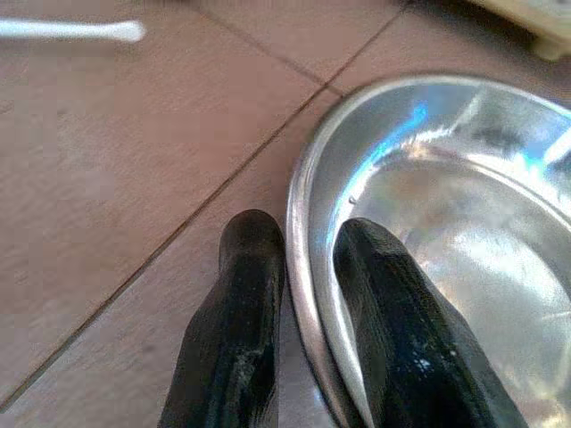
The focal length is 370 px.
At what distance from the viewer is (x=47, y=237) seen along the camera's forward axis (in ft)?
0.342

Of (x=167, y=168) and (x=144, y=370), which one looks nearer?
(x=144, y=370)

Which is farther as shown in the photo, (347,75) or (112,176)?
(347,75)

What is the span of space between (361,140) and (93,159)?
0.097m

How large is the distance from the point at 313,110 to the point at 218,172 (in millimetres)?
53

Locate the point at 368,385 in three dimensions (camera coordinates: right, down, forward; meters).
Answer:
(0.016, 0.033, 0.068)

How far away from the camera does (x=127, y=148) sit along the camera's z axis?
12.5cm

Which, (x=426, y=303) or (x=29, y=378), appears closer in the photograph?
(x=426, y=303)

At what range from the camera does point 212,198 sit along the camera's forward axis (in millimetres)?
123

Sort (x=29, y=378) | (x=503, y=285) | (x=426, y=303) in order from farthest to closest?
1. (x=503, y=285)
2. (x=29, y=378)
3. (x=426, y=303)

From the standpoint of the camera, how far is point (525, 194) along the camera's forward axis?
0.163 metres

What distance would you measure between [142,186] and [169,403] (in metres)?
0.079

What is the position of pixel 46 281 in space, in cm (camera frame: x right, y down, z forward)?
(-6.5, 1.8, 9.8)

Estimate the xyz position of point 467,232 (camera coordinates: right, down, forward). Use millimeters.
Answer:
(75, 8, 147)

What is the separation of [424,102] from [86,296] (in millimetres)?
142

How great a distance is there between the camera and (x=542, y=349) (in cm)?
12.6

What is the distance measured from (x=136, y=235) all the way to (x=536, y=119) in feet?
0.559

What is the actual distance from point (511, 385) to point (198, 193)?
0.123m

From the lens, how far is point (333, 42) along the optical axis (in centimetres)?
18.5

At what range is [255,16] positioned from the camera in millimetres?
181

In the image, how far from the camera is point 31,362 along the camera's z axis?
8.8 cm

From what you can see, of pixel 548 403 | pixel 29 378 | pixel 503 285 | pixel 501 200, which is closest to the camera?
pixel 29 378

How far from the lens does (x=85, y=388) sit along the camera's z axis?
8.7 cm
